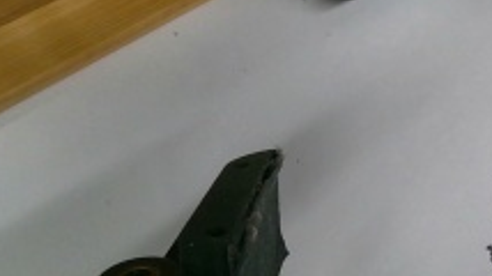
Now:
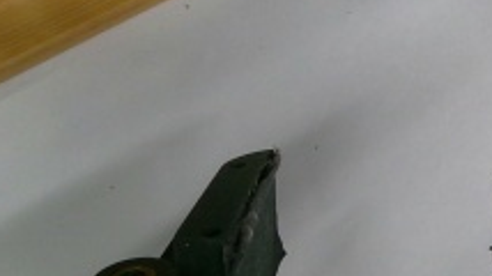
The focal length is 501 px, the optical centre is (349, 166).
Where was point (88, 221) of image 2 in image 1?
[86, 234]
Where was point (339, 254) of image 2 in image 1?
[321, 260]
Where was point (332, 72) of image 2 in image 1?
[312, 90]
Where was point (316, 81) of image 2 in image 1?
[297, 99]
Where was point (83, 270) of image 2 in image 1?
out of view
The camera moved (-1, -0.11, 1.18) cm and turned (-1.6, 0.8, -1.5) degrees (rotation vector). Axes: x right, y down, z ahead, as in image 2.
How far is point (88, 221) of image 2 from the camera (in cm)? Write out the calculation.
Same point in image 1: (86, 234)
Lens distortion: small
Without the rotation = (86, 234) rotated by (1.6, -0.8, 1.5) degrees = (76, 213)
Shift in x = 76 - 88 = -12 px
Pixels from centre = 76 - 349 = -273 px
Depth = (focal length * move right - pixels from centre * move ahead) / shift = (501 * (-1) - (-273) * 1.18) / (-12) = (-501 - (-322.14)) / (-12) = -178.86 / (-12) = 14.9 cm
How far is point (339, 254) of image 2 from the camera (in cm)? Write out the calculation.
Same point in image 1: (321, 260)
Lens distortion: small
Without the rotation = (321, 260) rotated by (1.6, -0.8, 1.5) degrees = (312, 245)
Shift in x = 312 - 339 = -27 px
Pixels from centre = 312 - 349 = -37 px
Depth = (focal length * move right - pixels from centre * move ahead) / shift = (501 * (-1) - (-37) * 1.18) / (-27) = (-501 - (-43.66)) / (-27) = -457.34 / (-27) = 16.9 cm
